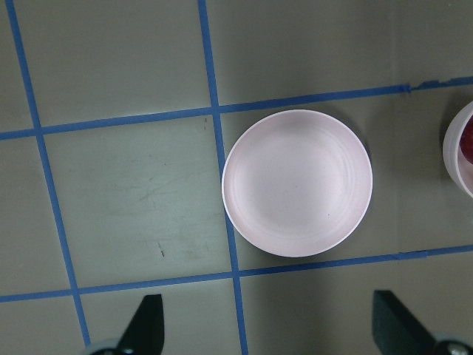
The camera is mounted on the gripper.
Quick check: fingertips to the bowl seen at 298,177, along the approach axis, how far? approximately 317 mm
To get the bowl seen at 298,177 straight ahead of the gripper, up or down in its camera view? up
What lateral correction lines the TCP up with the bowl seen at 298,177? 70 mm to the right
